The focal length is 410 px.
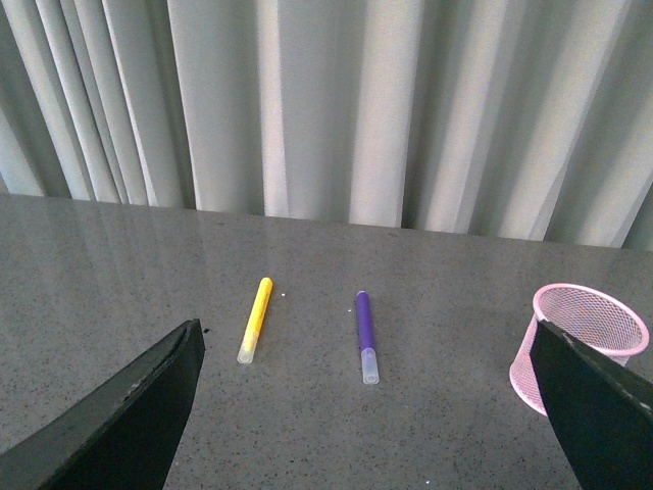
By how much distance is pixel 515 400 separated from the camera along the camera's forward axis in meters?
0.391

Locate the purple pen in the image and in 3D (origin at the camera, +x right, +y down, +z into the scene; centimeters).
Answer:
(364, 335), at (4.2, 9.3, 44.9)

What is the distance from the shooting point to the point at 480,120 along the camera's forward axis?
0.574m

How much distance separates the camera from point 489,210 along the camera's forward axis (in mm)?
698

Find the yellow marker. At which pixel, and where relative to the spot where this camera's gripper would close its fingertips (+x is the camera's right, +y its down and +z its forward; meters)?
[256,320], offset (-0.087, 0.056, 0.356)

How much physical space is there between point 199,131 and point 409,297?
1.290 feet

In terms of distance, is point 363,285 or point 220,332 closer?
point 220,332

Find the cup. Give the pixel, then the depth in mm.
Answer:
(590, 312), 379 mm

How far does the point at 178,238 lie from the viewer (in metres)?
0.624

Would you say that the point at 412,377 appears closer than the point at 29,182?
Yes

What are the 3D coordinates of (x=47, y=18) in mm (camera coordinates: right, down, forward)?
(-371, -309, 538)

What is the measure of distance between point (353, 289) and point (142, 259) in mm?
299

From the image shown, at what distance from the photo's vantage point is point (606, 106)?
588 millimetres

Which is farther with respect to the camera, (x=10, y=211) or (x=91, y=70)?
(x=10, y=211)

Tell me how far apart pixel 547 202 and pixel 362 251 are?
0.996 feet

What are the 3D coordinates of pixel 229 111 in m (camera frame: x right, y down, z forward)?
(-0.148, -0.212, 0.620)

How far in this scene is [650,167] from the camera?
0.579 meters

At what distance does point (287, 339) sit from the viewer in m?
0.447

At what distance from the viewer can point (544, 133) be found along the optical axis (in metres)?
0.593

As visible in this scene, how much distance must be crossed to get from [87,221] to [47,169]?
0.156 metres
